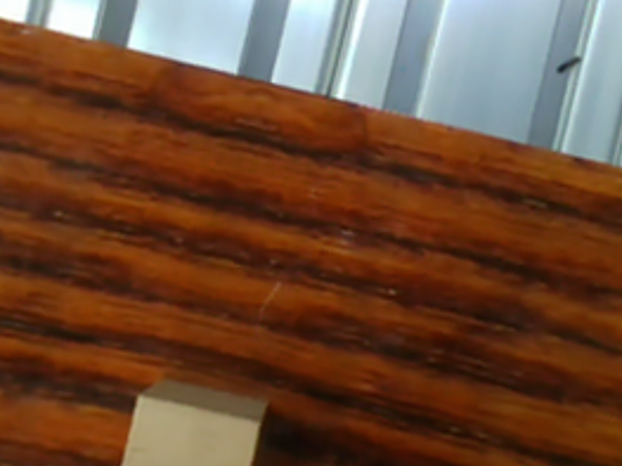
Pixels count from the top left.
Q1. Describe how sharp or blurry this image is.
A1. The image is soft and somewhat blurry, with little fine detail.

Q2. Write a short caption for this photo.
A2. Pale block on dark wood-grain surface

Q3. Tell me the distance between the camera and the tiny light-tan cube at 188,455.
A3. 23.6 centimetres

Q4. I need the actual distance from pixel 98,24 to pixel 389,230, not the on-screen one.
A4. 9.6 centimetres

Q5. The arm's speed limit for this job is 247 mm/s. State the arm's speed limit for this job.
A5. The arm's speed limit is 247 mm/s.

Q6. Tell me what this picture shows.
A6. A pale beige block sits at the bottom edge of a glossy reddish-brown wood-grain surface, with silvery ridged material beyond the surface's far edge.

